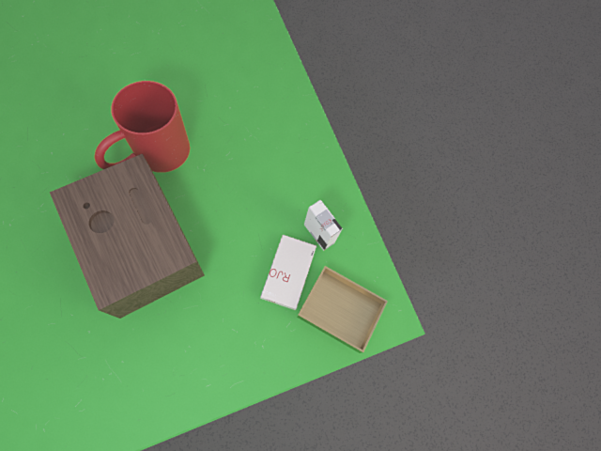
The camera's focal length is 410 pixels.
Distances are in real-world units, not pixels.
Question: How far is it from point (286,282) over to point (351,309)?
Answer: About 8.4 centimeters

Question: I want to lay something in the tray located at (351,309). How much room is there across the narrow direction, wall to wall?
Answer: About 6.1 centimeters

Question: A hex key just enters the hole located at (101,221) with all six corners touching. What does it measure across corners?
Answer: About 2.5 centimeters

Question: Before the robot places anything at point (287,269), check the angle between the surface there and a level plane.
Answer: About 0°

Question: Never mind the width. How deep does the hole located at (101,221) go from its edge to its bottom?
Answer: About 0.6 centimeters

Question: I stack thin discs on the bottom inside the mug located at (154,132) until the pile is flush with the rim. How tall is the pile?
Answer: About 8.3 centimeters

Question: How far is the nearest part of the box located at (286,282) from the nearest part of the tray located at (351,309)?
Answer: About 0.5 centimeters

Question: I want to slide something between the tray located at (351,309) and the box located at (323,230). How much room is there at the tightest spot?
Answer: About 2.4 centimeters

